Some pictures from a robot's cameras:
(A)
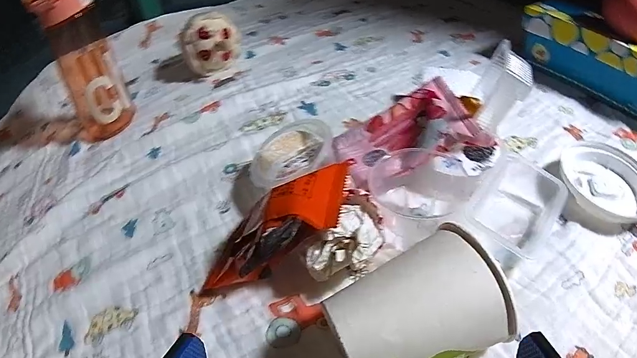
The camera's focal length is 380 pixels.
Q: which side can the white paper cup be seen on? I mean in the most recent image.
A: right
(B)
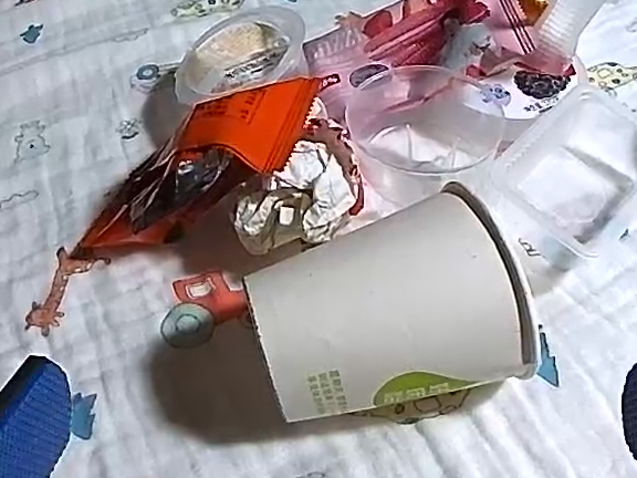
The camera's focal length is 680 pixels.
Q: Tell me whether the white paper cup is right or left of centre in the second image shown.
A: right
